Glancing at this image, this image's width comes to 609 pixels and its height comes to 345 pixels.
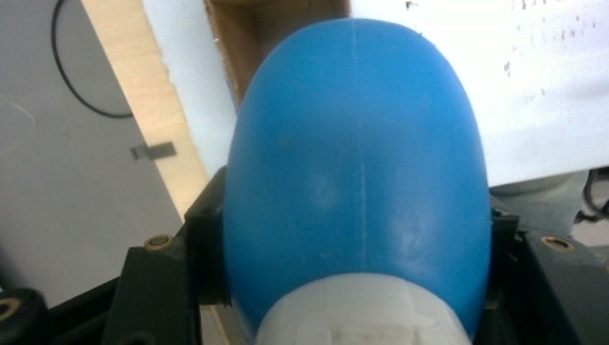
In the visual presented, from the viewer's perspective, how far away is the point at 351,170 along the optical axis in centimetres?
6.5

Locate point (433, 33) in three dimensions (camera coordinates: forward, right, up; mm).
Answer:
(366, 151, 164)

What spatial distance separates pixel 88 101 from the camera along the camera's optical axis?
109.7 cm

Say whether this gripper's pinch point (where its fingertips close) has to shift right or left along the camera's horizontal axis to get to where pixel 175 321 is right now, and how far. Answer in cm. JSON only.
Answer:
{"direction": "left", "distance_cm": 3.2}

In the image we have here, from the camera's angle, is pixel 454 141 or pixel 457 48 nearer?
pixel 454 141

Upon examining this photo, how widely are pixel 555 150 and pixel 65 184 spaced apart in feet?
5.008

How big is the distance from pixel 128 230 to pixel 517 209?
4.451 ft

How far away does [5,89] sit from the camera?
3.584ft

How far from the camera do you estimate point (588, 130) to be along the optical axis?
404mm

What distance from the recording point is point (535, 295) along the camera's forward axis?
0.063 metres

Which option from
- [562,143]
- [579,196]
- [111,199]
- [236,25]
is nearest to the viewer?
[236,25]

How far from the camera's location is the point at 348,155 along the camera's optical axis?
65mm

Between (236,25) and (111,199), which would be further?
(111,199)

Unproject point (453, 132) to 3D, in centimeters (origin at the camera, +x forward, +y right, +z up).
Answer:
(6.9, 3.3, 0.9)

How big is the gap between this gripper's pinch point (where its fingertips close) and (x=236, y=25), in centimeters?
22.5

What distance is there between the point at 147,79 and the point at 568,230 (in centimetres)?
73.1

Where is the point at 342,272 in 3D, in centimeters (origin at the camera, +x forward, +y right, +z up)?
(6.2, 0.7, -2.0)

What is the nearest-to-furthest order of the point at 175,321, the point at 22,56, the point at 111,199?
the point at 175,321 < the point at 22,56 < the point at 111,199

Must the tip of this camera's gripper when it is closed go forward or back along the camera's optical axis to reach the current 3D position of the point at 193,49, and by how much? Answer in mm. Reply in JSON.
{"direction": "forward", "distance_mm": 279}

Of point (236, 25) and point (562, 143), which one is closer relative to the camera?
point (236, 25)

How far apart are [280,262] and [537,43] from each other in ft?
1.461

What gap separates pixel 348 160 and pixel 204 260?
0.150 ft

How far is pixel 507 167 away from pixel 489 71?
0.453ft

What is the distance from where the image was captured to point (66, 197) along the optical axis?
1.252 m

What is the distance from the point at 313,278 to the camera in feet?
0.205

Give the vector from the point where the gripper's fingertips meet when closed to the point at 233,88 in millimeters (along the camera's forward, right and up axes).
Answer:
(128, -65, 73)

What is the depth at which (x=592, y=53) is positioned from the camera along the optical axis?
0.368 meters
